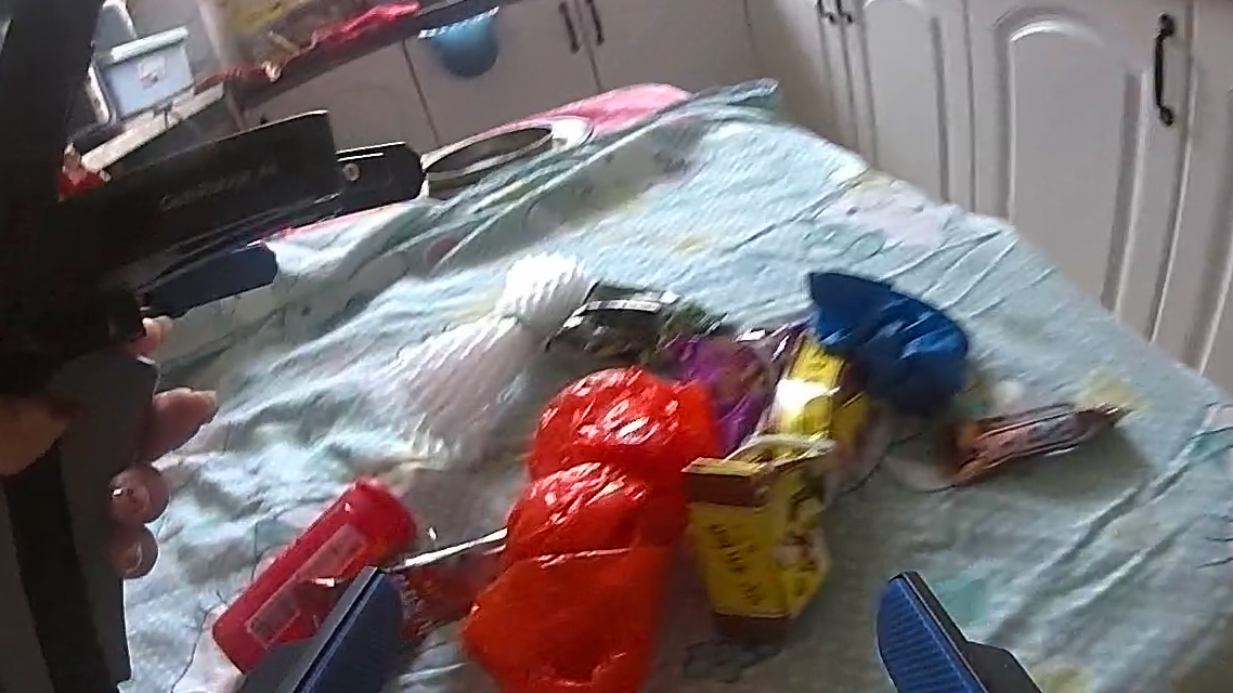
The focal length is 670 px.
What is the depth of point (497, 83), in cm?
139.4
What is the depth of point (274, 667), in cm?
8.2
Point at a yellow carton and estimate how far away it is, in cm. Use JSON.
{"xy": [756, 506], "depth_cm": 16.5}
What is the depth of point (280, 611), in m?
0.20
